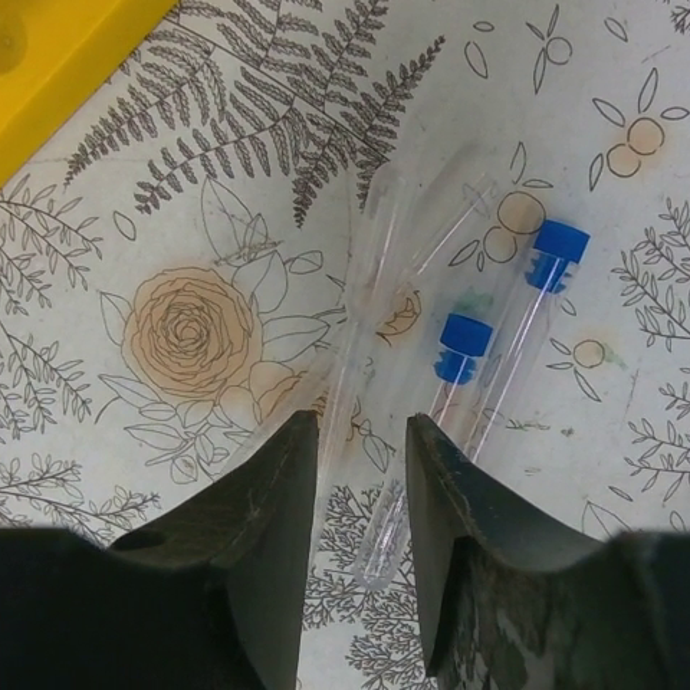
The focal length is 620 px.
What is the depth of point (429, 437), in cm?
12.4
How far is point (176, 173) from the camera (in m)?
0.171
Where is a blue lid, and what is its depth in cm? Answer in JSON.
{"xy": [562, 240], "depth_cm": 15.7}
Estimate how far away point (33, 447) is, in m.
0.190
